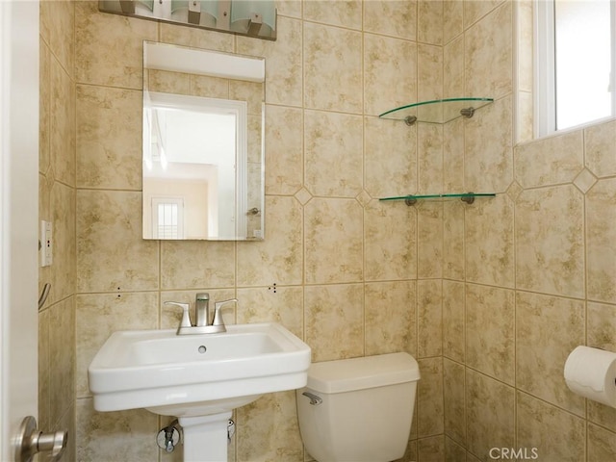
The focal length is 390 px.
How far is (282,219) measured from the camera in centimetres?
155

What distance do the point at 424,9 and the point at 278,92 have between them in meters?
0.82

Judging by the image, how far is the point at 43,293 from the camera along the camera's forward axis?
3.27ft

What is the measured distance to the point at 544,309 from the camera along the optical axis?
50.4 inches

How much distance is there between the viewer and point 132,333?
4.52ft

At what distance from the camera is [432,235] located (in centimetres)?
176

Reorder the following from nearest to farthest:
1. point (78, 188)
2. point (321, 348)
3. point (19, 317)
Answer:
point (19, 317), point (78, 188), point (321, 348)

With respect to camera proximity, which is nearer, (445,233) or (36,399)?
(36,399)

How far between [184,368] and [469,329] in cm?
114

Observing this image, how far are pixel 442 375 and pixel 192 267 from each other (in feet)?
3.89

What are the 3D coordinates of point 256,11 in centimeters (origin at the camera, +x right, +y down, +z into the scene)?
(-20, -84, 150)

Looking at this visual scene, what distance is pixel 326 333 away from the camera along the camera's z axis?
5.28ft

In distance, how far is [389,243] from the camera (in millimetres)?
1699

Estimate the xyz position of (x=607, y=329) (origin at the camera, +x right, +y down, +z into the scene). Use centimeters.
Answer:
(83, 27, 110)

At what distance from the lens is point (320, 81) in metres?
1.61

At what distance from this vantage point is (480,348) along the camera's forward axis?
1.54m

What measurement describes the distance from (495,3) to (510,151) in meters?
0.58

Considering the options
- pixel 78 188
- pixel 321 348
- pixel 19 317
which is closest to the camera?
pixel 19 317

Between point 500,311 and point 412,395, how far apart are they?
456 millimetres

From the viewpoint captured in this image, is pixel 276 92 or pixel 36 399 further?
pixel 276 92

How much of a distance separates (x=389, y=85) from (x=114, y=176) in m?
1.18

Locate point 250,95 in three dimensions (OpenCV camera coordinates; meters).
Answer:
(-0.22, -0.52, 1.52)

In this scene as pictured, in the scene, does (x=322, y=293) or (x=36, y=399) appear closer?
(x=36, y=399)
